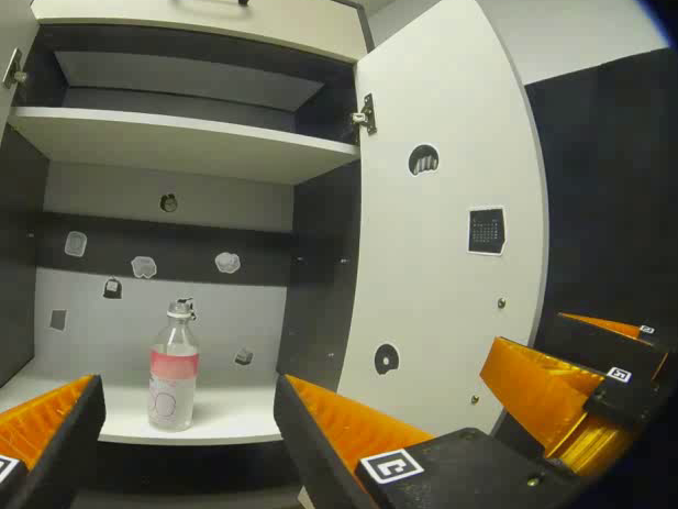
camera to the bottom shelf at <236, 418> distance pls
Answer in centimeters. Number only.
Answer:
44.3
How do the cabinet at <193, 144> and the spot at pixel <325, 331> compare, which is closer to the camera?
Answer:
cabinet at <193, 144>
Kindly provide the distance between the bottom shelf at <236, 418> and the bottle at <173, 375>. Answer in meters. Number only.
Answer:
0.153
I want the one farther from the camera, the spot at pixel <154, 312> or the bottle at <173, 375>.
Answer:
spot at pixel <154, 312>
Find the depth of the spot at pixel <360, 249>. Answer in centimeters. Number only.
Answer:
45.2
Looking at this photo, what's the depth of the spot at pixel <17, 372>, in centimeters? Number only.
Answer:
35.0
